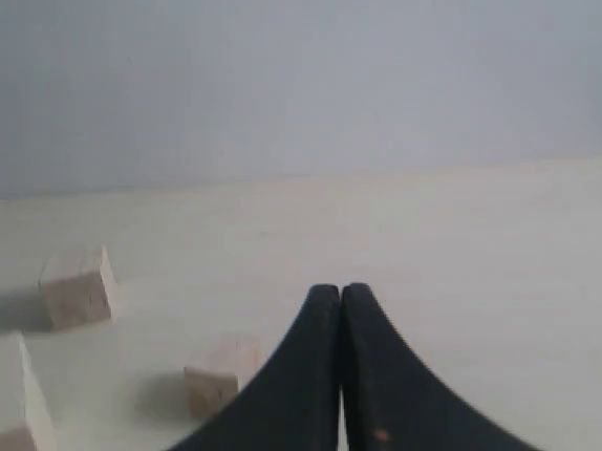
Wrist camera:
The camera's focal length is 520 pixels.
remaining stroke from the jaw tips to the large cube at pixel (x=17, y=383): 0.14 m
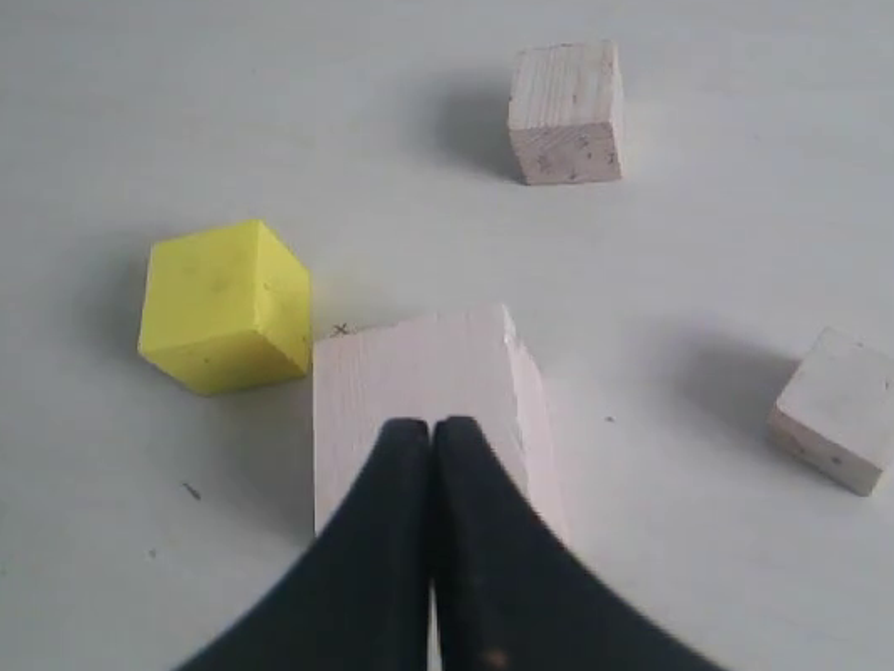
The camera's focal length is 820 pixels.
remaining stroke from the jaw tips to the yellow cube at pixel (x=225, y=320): 0.24 m
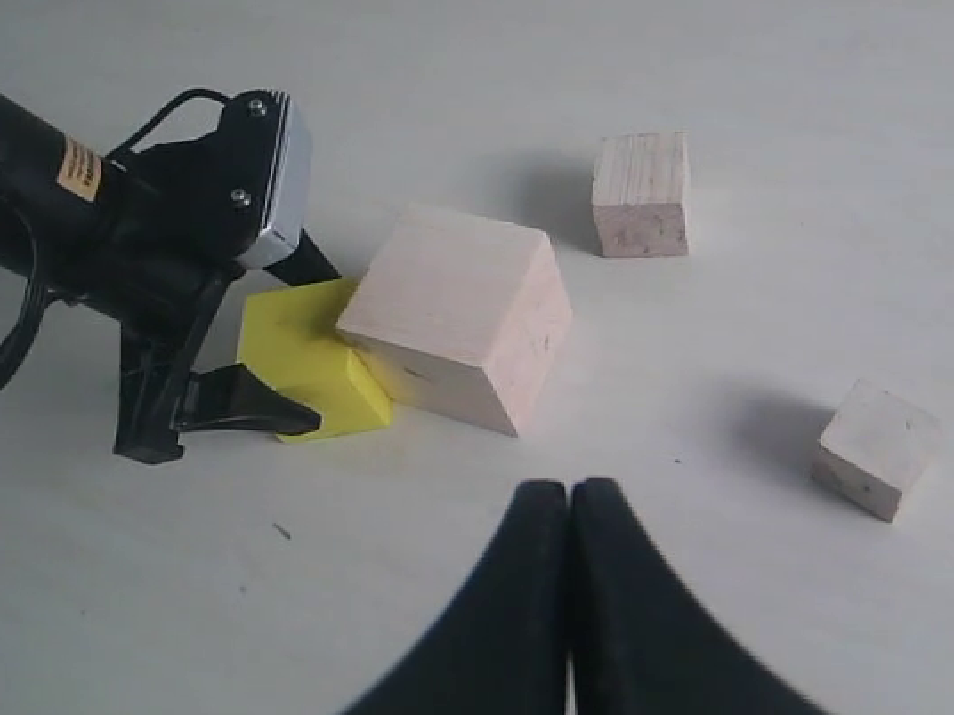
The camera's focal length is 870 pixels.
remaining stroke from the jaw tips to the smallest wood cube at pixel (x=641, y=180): 0.36 m
